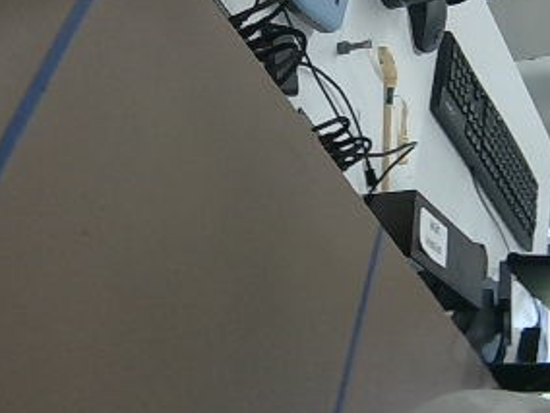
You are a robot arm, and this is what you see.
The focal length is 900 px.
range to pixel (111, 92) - 21.5 in
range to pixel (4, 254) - 18.6 in
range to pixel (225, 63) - 25.6 in
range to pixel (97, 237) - 20.8 in
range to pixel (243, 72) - 26.4 in
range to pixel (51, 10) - 20.0 in
